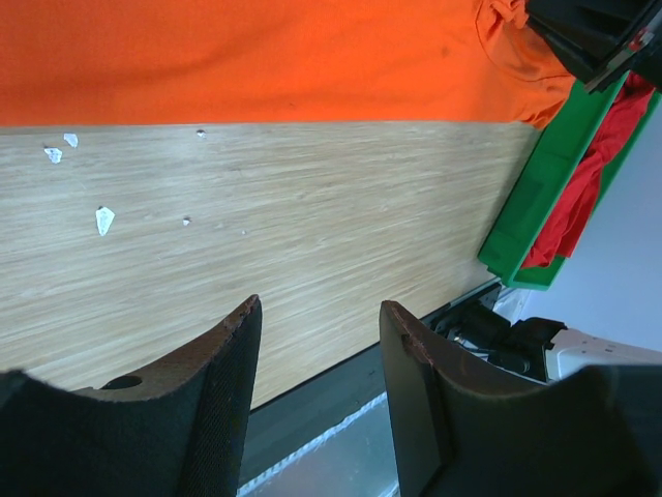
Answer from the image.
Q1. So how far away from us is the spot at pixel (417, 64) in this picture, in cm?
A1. 31.6

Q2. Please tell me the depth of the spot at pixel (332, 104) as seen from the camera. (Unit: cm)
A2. 28.0

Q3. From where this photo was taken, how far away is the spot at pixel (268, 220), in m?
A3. 0.296

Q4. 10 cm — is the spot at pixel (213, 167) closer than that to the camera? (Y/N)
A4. N

